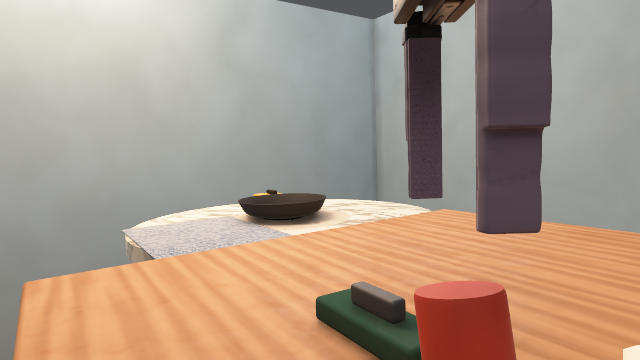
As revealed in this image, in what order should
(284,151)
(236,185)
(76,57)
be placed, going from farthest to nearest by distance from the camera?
1. (284,151)
2. (236,185)
3. (76,57)

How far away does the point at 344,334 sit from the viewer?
400mm

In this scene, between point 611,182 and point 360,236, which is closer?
point 360,236

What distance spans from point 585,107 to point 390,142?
1046 millimetres

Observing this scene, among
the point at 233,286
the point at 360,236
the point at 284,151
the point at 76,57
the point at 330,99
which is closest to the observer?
the point at 233,286

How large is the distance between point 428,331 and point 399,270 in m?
0.40

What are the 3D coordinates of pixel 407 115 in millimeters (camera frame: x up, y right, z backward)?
(49, 67, -310)

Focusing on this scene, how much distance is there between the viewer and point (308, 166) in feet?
7.31

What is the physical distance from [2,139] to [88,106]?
0.31 meters

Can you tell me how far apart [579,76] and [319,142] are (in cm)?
123.4

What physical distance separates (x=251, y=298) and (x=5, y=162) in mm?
1446

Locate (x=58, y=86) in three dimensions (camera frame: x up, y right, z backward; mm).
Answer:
(359, -1004, -1564)

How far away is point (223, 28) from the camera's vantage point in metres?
1.93

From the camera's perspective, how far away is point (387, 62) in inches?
93.57

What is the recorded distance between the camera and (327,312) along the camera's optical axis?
1.393ft

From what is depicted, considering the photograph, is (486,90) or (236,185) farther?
(236,185)

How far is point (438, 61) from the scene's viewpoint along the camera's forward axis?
11.93 inches

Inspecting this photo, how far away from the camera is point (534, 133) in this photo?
6.54 inches

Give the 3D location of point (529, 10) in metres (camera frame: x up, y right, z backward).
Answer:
(0.066, 0.082, -0.159)

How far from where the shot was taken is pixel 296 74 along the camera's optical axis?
2162 millimetres

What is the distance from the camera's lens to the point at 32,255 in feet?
5.05

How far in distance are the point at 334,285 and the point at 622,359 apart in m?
0.32

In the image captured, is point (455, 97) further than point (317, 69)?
No
